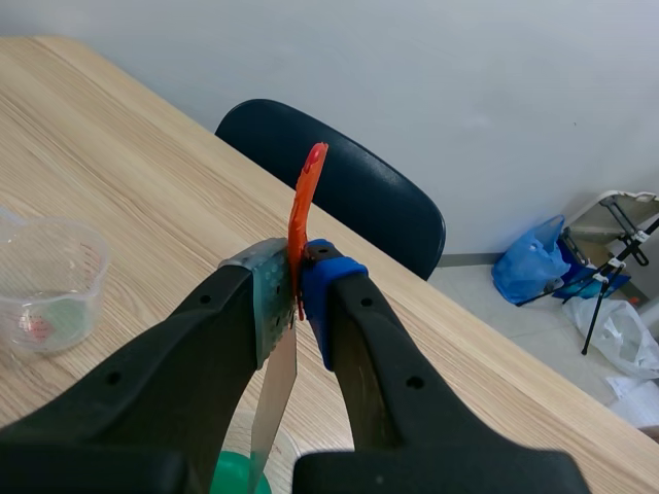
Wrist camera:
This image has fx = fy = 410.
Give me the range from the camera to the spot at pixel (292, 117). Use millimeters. Relative to the camera, the spot at pixel (292, 117) sits at a depth of 673 millimeters.
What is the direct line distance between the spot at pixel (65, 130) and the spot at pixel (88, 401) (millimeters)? The real-world distance between the spot at pixel (65, 130) and the spot at pixel (88, 401) is approximately 633 millimeters.
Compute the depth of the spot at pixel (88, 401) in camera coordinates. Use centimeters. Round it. The distance from the camera to the spot at pixel (88, 401) is 6 centimeters.
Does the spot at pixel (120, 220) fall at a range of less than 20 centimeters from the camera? no
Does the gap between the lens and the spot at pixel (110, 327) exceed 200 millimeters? yes
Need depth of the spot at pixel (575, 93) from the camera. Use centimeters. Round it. Relative to the camera, the spot at pixel (575, 93) sits at a depth of 127 centimeters.
